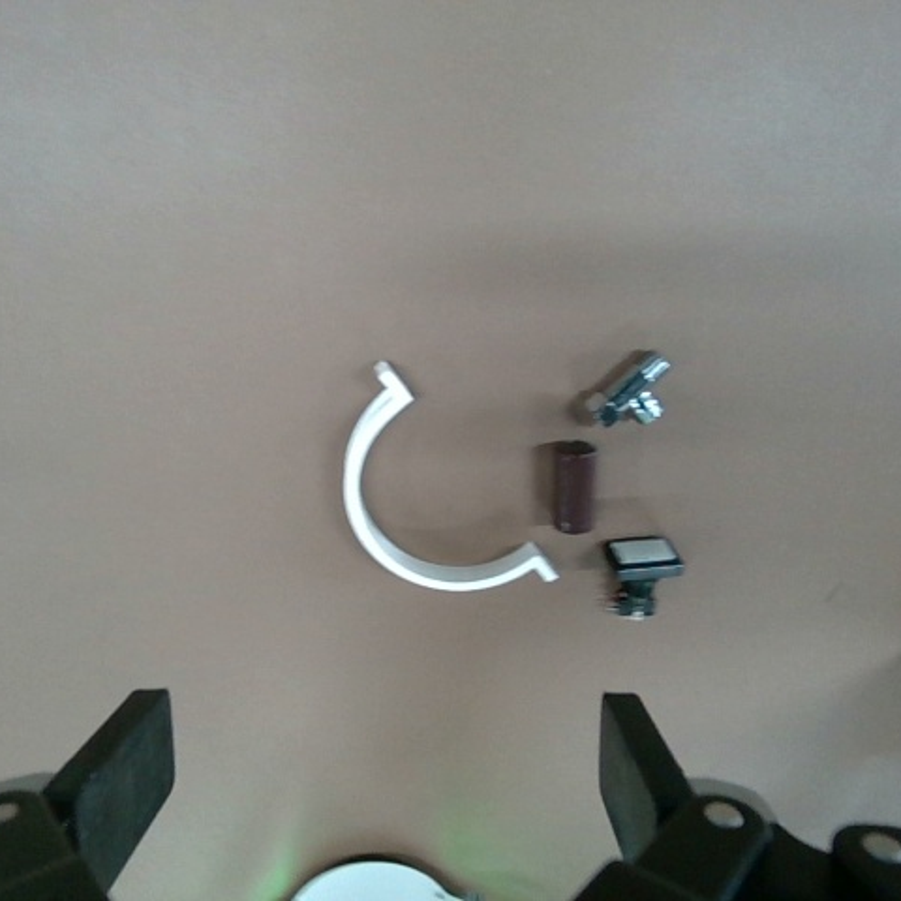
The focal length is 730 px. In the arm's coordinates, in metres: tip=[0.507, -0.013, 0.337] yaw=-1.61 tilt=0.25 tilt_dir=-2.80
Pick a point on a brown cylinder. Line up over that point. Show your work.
Brown cylinder: at (573, 455)
Where the gripper would land: (367, 391)
Gap right in the image: about 0.138 m
Gap up in the image: about -0.045 m
Image right, in the arm's axes = (cos(yaw), sin(yaw)) = (cos(-1.61), sin(-1.61)) = (-0.039, -0.999)
Image up, in the arm's axes = (-sin(yaw), cos(yaw)) = (0.999, -0.039)
Move = gap right * image right + gap up * image up = 0.138 * (-0.039, -0.999) + (-0.045) * (0.999, -0.039) = (-0.050, -0.136) m
New position = tip + move = (0.507, -0.013) + (-0.050, -0.136) = (0.457, -0.149) m
Length of the move = sqrt((-0.050)^2 + (-0.136)^2) = 0.145 m
Lined up before moving (within 0.02 m)? 0.145 >= 0.02, so no
